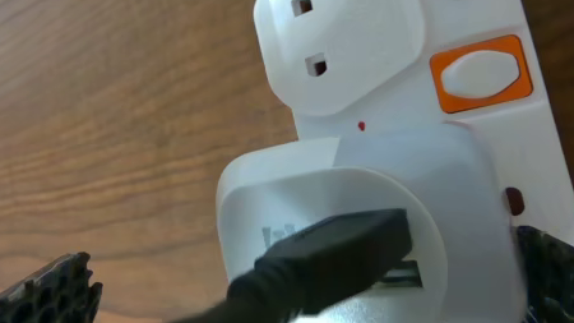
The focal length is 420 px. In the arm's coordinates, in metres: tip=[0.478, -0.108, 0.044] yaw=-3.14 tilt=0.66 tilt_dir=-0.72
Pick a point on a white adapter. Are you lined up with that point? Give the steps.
White adapter: at (402, 67)
Spot straight below the gripper: (360, 227)
Offset right in the image ~ 0.021 m
Offset up in the image ~ 0.050 m
Image right, in the arm's axes = (cos(yaw), sin(yaw)) = (cos(-3.14), sin(-3.14)) = (-1.000, -0.002)
Image up, in the arm's axes = (-sin(yaw), cos(yaw)) = (0.002, -1.000)
Move = offset right * image right + offset up * image up = 0.021 * (-1.000, -0.002) + 0.050 * (0.002, -1.000) = (-0.021, -0.050) m
New position = tip + move = (0.478, -0.108) + (-0.021, -0.050) = (0.457, -0.158) m
Distance to move = sqrt((-0.021)**2 + (-0.050)**2) = 0.054 m
Lined up (within 0.02 m)? 0.054 >= 0.02, so no
